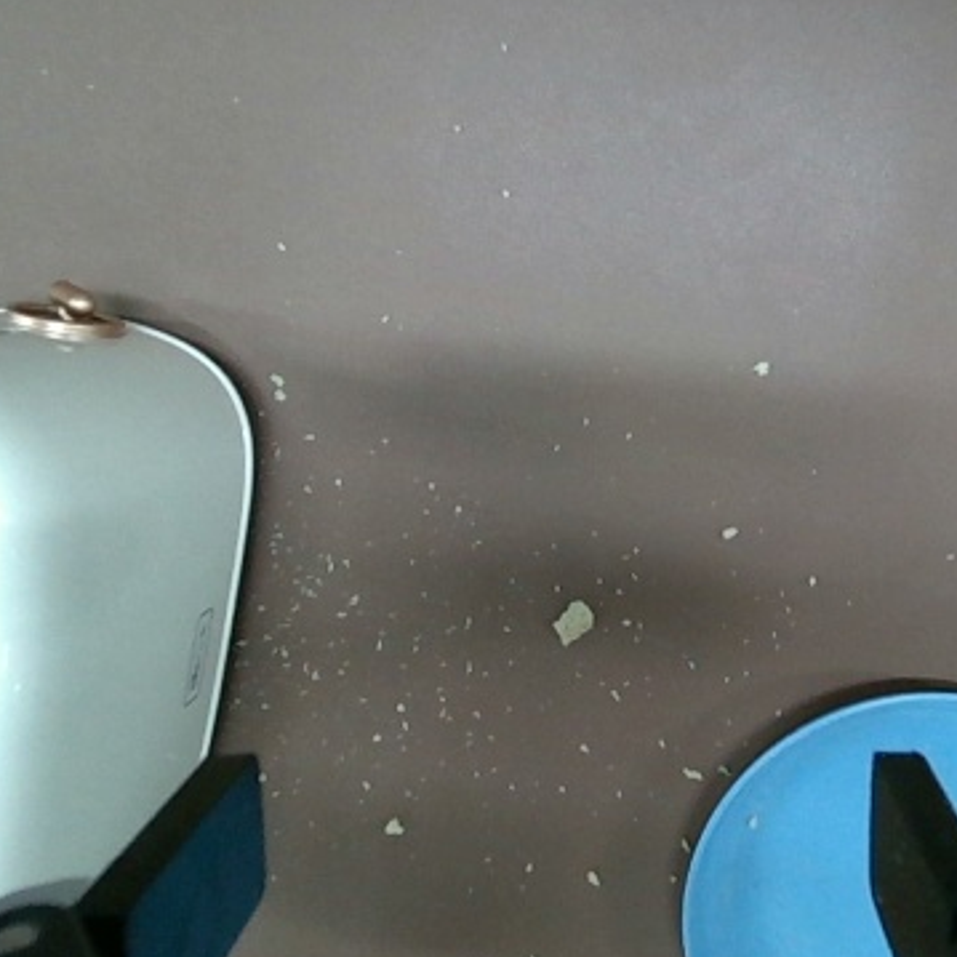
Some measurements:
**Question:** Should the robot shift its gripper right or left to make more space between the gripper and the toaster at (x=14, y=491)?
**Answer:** right

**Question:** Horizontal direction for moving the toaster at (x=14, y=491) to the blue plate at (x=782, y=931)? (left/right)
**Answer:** right

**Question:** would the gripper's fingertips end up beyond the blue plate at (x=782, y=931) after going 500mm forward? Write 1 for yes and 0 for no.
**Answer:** 1

